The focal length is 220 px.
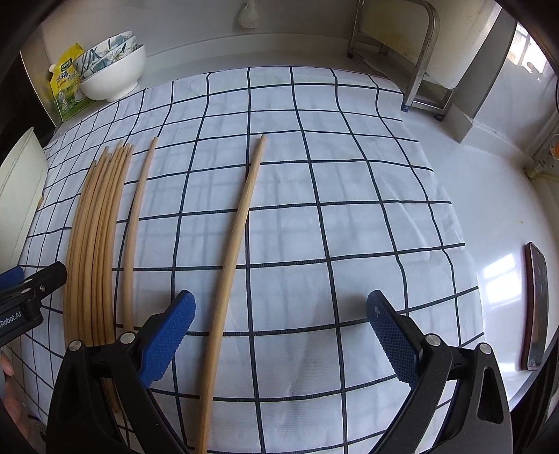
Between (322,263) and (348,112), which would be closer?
(322,263)

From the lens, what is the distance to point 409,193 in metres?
0.144

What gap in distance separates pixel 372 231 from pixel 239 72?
0.213 metres

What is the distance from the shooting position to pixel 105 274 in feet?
0.358

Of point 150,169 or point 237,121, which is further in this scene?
point 237,121

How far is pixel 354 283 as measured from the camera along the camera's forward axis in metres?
0.117

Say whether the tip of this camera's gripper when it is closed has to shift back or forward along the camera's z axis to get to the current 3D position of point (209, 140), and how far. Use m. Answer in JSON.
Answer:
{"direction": "forward", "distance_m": 0.037}

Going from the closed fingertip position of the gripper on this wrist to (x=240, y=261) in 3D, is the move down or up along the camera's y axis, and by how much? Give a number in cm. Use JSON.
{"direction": "up", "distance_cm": 2.3}

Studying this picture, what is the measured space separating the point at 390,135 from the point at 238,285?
193mm

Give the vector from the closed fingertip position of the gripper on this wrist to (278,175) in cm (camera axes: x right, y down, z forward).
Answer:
(-0.3, -8.1, 1.9)

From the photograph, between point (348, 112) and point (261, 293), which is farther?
point (348, 112)

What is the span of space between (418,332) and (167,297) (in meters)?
0.131

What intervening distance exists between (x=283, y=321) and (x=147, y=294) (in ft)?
0.275

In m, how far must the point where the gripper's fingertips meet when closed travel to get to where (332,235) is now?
0.048

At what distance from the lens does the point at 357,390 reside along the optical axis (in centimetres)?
9.0

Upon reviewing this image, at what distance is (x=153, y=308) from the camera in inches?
4.25

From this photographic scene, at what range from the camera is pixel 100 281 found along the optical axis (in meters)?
0.106

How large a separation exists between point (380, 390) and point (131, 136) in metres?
0.310

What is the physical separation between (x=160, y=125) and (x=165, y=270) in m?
0.163

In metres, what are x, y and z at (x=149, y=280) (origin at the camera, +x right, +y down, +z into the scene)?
(-0.082, 0.027, 0.115)

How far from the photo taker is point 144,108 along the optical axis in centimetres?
18.8

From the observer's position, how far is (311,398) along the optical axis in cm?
9.0

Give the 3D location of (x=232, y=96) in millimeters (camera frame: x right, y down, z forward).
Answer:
(-52, -152, 191)

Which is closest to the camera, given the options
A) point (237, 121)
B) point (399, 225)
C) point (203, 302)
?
point (203, 302)

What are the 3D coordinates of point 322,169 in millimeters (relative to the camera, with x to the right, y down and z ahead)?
(31, -51, 151)

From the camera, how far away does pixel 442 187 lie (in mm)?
151

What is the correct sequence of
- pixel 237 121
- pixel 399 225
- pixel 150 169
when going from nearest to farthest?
pixel 399 225
pixel 150 169
pixel 237 121
